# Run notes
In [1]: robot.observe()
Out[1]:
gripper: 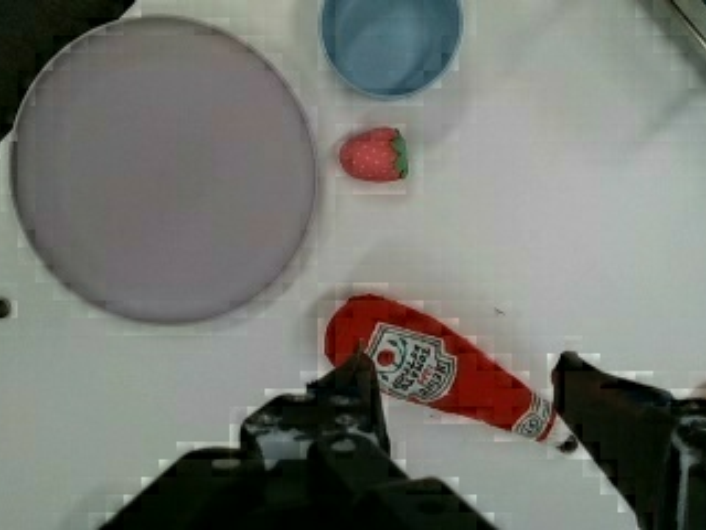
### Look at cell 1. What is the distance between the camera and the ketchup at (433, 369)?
52.6 cm

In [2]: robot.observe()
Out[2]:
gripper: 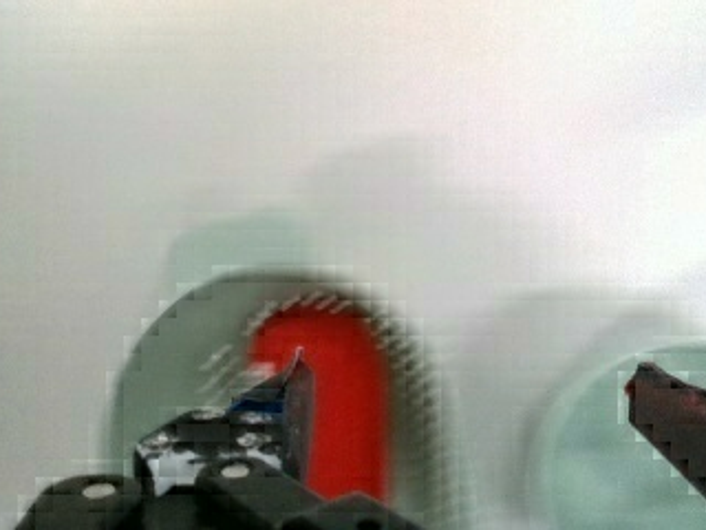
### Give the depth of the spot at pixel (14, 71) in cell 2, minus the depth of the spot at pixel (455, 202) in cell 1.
-26.0 cm

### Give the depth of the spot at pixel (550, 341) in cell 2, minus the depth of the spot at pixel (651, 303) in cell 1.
-27.3 cm

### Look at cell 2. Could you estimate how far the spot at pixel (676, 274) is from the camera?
30.1 cm

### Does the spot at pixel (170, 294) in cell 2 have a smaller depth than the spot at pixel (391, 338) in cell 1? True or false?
True

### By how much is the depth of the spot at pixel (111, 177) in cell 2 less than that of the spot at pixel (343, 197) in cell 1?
24.6 cm

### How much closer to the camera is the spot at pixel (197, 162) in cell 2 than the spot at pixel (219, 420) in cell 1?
23.1 cm

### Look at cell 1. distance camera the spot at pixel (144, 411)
54.6 cm

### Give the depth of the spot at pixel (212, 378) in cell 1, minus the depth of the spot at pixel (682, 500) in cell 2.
26.4 cm

